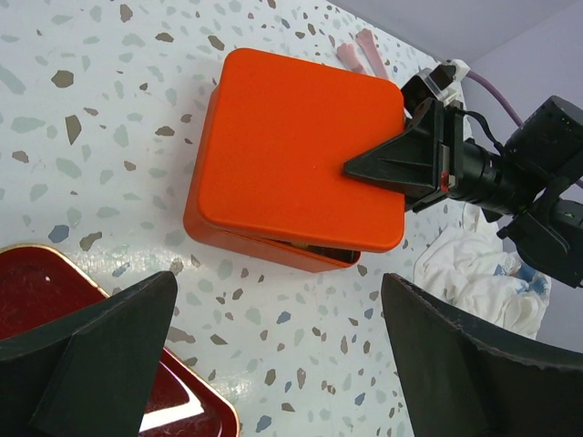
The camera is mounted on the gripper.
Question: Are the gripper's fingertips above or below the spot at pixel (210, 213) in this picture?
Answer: In the picture, the gripper's fingertips are below the spot at pixel (210, 213).

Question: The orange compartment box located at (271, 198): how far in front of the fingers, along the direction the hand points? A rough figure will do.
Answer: 13 centimeters along the approach axis.

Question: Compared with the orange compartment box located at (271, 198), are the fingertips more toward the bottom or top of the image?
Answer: The fingertips are closer to the bottom edge than the orange compartment box located at (271, 198).

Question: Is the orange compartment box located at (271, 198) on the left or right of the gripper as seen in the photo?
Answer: From what I can see, left.

